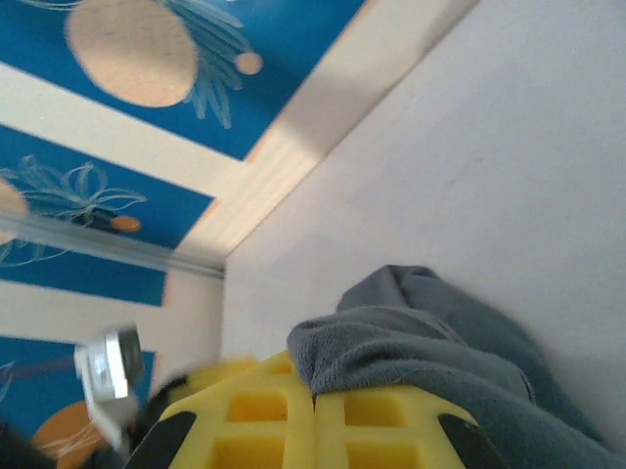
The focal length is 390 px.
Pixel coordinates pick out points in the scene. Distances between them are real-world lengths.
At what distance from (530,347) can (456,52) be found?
393mm

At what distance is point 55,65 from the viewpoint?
1.790ft

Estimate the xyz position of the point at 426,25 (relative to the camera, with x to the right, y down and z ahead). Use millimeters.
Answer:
(162, -293, 534)

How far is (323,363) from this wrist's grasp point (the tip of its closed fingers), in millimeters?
18

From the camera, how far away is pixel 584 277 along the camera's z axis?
0.321 metres

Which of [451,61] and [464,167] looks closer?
[464,167]

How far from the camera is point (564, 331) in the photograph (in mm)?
322

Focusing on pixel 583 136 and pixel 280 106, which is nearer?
pixel 583 136

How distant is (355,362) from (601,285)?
324 mm

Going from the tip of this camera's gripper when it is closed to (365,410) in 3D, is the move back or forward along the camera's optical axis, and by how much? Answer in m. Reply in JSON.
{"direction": "back", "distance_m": 0.022}

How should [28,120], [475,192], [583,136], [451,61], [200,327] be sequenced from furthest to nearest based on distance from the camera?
[200,327]
[28,120]
[451,61]
[475,192]
[583,136]

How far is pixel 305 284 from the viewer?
667mm

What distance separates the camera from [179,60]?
0.551 m

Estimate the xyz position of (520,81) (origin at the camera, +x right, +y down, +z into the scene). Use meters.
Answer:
(0.233, -0.170, 0.424)

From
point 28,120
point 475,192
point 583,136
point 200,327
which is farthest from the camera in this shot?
point 200,327

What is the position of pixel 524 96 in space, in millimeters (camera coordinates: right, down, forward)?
(232, -151, 414)

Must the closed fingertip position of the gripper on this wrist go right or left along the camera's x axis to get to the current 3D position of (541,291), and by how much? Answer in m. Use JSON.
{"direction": "right", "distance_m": 0.208}

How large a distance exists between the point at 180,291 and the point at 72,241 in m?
0.266

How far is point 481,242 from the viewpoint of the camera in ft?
1.346

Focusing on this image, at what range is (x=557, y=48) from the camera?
39.8cm

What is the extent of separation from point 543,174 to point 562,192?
0.097 ft

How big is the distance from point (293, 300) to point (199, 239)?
0.364 metres

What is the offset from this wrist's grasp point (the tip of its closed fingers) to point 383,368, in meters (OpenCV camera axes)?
(0.013, -0.007, -0.017)

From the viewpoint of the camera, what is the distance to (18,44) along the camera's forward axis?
51.7 cm

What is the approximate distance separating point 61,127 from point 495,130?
660 millimetres

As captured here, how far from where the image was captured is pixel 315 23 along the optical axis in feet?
1.712

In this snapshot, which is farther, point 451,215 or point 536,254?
point 451,215
